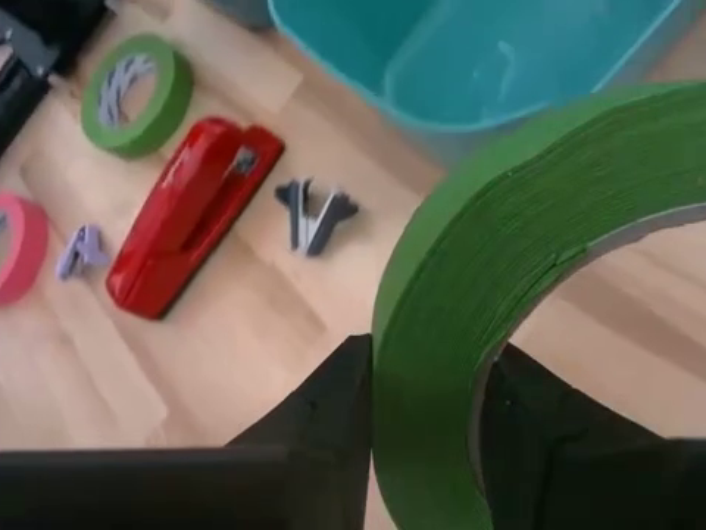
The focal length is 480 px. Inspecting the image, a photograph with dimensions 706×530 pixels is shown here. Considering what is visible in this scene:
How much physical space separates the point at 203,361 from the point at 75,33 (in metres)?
0.415

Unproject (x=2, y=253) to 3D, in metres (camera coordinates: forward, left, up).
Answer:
(0.496, 0.355, 0.011)

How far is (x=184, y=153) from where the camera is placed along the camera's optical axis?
35.2 cm

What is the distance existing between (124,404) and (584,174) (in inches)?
16.52

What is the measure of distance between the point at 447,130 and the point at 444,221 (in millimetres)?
135

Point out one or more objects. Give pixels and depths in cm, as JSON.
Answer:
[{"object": "green tape roll", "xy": [525, 237], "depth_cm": 7.6}]

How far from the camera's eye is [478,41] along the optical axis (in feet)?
1.094

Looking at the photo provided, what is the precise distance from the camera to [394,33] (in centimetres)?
34.8

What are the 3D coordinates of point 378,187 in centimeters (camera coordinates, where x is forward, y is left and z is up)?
(34.6, -1.9, 5.6)

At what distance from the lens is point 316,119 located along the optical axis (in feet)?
1.263

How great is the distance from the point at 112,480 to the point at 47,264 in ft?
1.763

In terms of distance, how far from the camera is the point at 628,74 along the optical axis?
24.1cm

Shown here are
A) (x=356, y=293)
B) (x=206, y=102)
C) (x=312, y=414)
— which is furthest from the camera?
(x=206, y=102)

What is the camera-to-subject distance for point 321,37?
0.979 feet

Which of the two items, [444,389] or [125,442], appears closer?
[444,389]

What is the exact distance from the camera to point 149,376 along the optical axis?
0.397 meters

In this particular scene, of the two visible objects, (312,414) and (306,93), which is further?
(306,93)

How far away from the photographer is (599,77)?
29.1 cm
